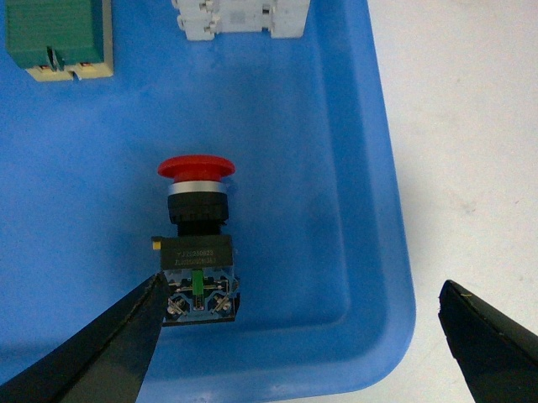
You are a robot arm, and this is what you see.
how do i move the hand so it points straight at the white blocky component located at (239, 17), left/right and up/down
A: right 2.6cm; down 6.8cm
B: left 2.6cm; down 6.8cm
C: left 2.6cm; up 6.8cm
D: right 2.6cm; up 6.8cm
C
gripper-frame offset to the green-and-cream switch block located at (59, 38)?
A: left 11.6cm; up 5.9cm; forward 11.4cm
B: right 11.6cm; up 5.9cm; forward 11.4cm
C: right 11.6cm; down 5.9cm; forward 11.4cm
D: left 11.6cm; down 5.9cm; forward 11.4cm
A
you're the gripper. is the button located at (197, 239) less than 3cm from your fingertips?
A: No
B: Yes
A
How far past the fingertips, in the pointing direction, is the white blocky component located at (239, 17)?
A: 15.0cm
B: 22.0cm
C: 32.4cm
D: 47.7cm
A
